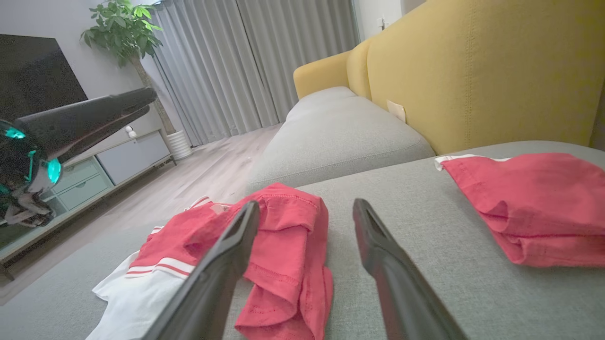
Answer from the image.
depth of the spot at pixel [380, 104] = 126.2 centimeters.
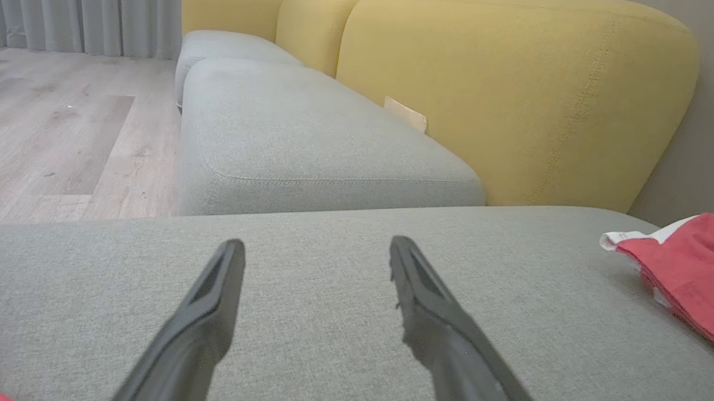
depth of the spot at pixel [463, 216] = 47.9 centimeters.
